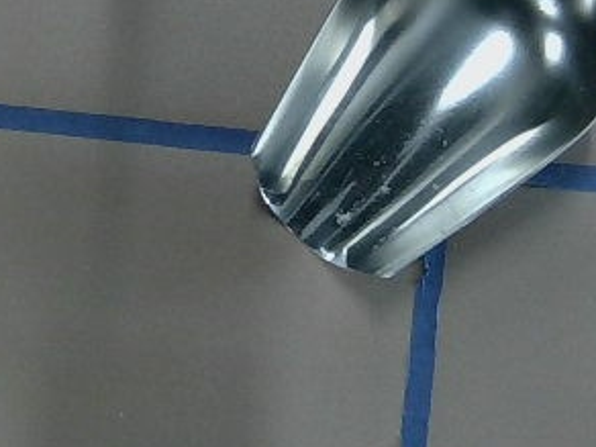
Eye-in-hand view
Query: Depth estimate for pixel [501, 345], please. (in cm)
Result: 36.8 cm.
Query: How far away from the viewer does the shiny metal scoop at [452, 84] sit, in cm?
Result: 34.4 cm.
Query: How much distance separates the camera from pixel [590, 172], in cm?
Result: 36.6 cm.
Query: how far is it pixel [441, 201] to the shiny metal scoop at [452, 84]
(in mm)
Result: 42 mm.
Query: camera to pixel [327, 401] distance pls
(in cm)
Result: 37.1 cm.
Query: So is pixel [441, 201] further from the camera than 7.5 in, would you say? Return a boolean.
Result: True
